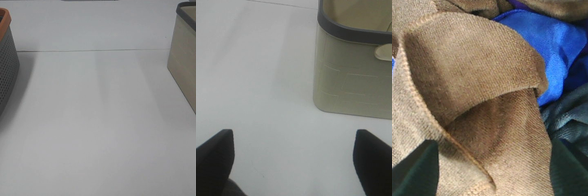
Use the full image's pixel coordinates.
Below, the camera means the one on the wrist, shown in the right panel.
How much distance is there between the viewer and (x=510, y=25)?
7.87 inches

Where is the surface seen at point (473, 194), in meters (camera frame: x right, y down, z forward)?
(-0.009, 0.050, 0.134)

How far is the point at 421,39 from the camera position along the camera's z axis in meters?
0.150

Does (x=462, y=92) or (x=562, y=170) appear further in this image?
(x=462, y=92)

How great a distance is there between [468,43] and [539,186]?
0.103 meters

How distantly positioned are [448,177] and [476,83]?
53 millimetres

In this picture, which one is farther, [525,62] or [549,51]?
[549,51]

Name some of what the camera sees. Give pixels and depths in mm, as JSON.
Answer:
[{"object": "brown towel", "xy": [469, 108], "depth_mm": 144}]

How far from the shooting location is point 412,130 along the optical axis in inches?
5.14

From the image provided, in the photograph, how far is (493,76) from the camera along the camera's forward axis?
14.7 centimetres

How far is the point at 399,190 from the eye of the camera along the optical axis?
77 millimetres

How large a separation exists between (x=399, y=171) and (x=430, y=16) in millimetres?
96

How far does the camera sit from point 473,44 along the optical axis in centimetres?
15.4

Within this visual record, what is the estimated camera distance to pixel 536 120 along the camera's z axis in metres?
0.169

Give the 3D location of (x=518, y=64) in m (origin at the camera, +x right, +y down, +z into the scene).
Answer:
(0.017, -0.020, 0.151)

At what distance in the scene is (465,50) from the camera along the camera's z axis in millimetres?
154

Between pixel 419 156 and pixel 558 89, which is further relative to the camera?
pixel 558 89

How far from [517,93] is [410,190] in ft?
0.299
